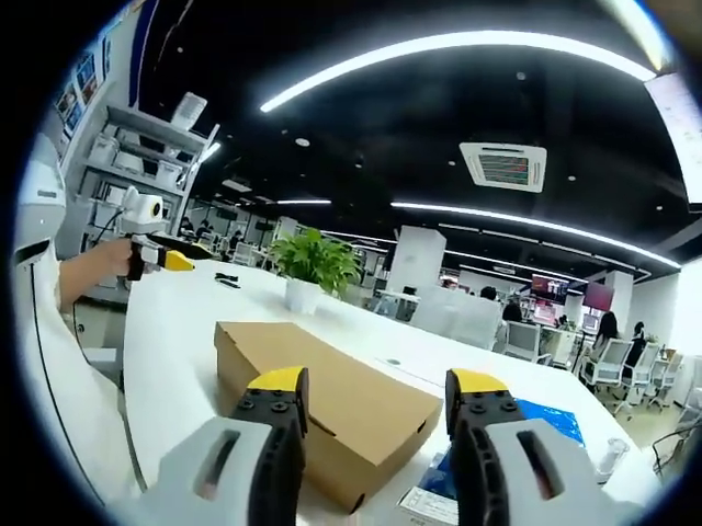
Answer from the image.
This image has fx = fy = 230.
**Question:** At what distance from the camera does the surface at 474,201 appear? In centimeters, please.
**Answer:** Around 342.0 centimeters.

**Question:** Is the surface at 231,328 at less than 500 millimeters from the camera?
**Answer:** Yes.

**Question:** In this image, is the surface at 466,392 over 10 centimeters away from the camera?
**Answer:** No.

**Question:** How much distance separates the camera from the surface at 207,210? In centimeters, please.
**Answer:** I'd say 468.7 centimeters.

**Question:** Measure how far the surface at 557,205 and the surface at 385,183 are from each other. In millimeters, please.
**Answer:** I'd say 2896 millimeters.

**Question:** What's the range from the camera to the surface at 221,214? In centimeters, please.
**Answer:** 485.6 centimeters from the camera.

